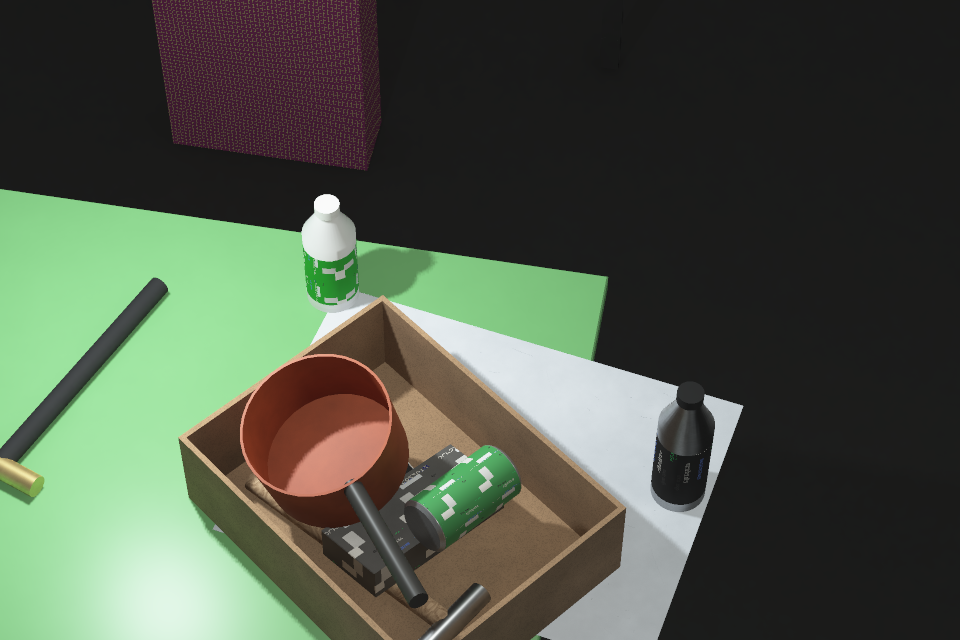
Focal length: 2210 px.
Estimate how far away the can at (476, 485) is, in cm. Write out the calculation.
Physical span ~ 13.4 cm
Endpoints: (413, 534), (511, 460)
Span in the image = sqrt((511 - 413)**2 + (534 - 460)**2) = 123 px
Depth = focal length * physical span / span in the image = 2210 * 13.4 / 123 = 240.8 cm
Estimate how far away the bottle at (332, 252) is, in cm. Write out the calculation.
Physical span ~ 6.3 cm
Endpoints: (303, 255), (356, 251)
Span in the image = sqrt((356 - 303)**2 + (255 - 251)**2) = 53 px
Depth = focal length * physical span / span in the image = 2210 * 6.3 / 53 = 262.7 cm
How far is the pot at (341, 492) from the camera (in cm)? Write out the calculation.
Physical span ~ 14.4 cm
Endpoints: (304, 522), (407, 441)
Span in the image = sqrt((407 - 304)**2 + (522 - 441)**2) = 131 px
Depth = focal length * physical span / span in the image = 2210 * 14.4 / 131 = 242.9 cm
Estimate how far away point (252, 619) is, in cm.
243.6
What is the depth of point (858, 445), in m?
3.651
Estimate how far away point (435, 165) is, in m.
4.032
